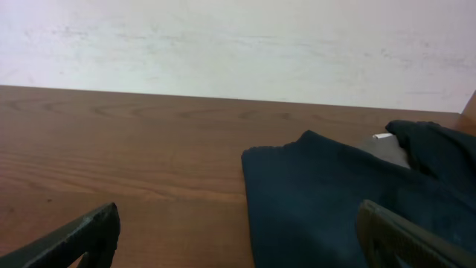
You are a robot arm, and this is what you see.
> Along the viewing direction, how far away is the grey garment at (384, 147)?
around 411 mm
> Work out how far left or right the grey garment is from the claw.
252 mm to the right
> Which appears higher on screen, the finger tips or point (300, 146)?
point (300, 146)
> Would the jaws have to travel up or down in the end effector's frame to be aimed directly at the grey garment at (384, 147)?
down
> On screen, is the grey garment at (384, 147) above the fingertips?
yes
